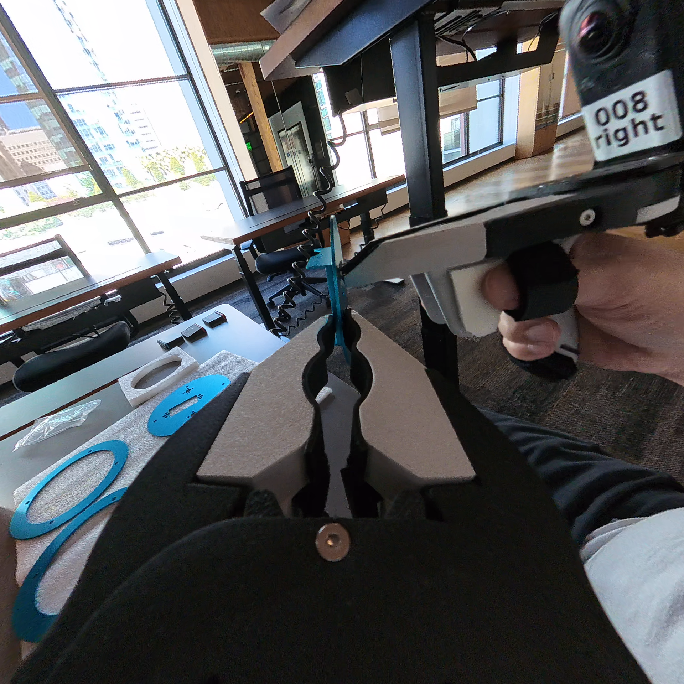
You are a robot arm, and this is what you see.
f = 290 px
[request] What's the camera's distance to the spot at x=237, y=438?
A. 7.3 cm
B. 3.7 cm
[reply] A
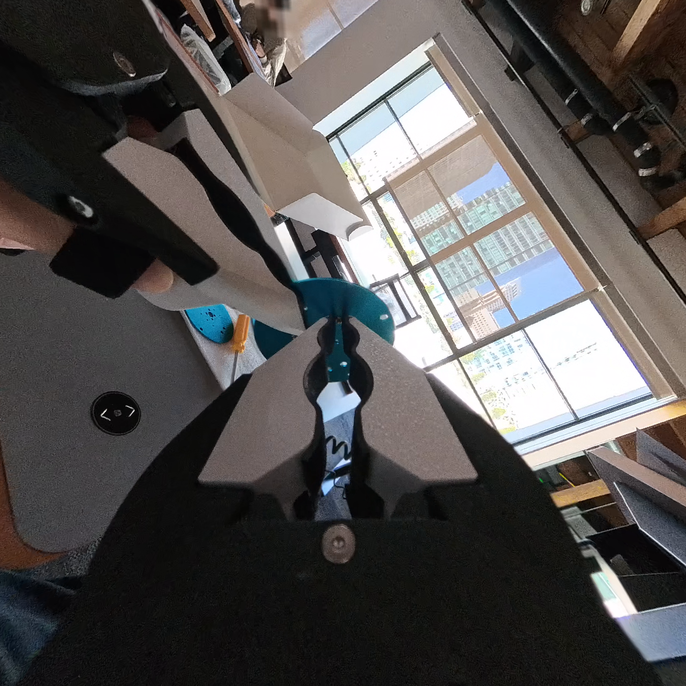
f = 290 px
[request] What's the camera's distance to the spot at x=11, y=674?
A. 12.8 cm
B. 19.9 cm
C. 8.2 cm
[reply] B
